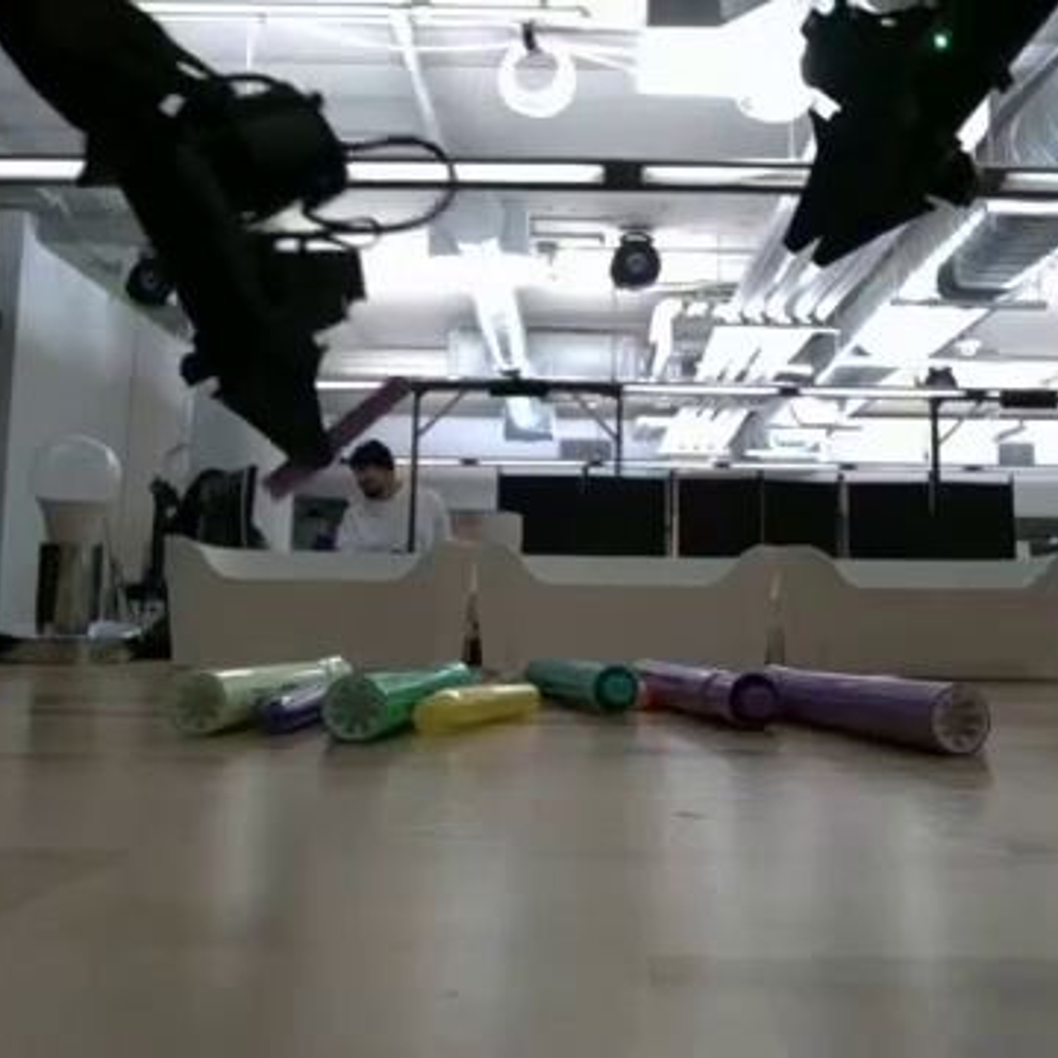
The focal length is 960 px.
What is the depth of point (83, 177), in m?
0.54
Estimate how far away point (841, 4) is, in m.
0.55
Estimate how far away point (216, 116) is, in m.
0.58
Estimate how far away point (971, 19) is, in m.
0.52
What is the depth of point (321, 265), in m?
0.60
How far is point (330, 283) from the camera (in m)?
0.60
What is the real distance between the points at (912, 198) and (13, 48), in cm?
52.4
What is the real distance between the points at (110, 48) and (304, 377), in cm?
20.0
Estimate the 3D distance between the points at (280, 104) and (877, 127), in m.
0.37
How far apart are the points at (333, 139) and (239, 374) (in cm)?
16.1
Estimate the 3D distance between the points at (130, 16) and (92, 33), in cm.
2.3
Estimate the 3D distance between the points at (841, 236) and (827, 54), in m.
0.14
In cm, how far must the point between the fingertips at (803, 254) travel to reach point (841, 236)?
3.0
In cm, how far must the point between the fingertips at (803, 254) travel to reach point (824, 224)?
3.9
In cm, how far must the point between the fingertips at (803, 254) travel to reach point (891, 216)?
5.8
